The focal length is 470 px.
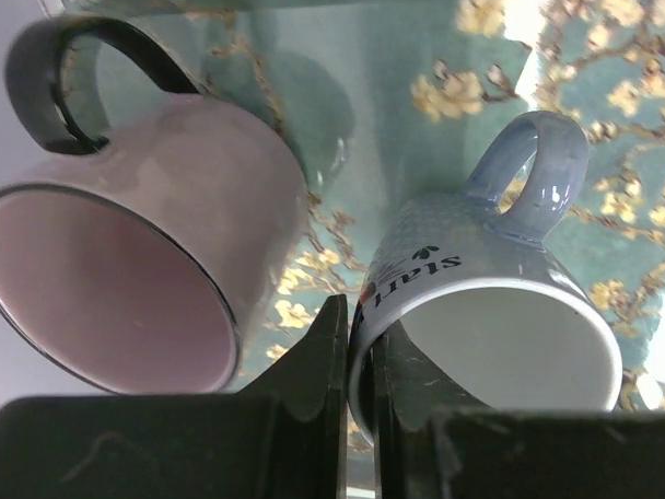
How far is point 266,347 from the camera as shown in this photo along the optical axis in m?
0.276

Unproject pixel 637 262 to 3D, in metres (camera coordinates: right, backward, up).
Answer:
(0.127, -0.189, -0.005)

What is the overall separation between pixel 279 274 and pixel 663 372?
0.634 feet

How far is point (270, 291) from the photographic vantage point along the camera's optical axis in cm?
15.8

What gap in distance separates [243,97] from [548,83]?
114 millimetres

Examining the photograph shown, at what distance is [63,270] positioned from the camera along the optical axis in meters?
0.172

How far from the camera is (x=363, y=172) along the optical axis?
0.195m

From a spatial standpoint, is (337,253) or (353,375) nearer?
(353,375)

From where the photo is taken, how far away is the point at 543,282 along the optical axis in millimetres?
98

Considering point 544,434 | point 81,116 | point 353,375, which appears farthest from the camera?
point 81,116

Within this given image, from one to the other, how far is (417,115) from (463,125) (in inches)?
0.69

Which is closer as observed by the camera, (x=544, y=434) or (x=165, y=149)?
(x=544, y=434)

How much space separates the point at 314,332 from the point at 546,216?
0.061 m

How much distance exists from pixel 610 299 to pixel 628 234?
0.113 ft

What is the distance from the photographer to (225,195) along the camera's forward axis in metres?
0.146

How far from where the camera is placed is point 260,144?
17.5 cm

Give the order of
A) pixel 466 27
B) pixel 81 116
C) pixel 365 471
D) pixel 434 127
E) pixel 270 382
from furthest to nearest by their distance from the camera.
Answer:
pixel 365 471, pixel 81 116, pixel 434 127, pixel 466 27, pixel 270 382

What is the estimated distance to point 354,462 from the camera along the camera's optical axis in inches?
12.80

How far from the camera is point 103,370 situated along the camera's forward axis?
0.574 ft

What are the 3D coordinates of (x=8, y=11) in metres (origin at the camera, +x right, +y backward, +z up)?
(-0.129, -0.194, 0.095)

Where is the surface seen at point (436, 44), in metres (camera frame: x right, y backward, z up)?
(0.036, -0.161, 0.071)

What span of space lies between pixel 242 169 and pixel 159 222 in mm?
43

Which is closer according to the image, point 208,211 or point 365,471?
point 208,211
